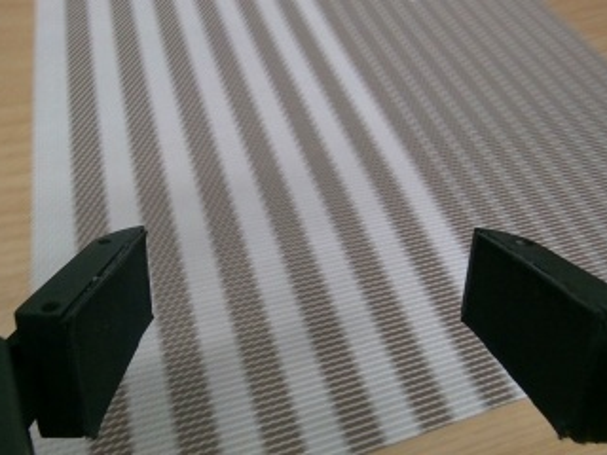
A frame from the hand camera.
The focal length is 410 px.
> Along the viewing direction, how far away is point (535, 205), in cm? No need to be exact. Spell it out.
Eighteen centimetres
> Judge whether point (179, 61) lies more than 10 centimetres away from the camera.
Yes
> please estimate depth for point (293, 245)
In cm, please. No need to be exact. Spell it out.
Fifteen centimetres
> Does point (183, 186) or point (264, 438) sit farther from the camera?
Point (183, 186)
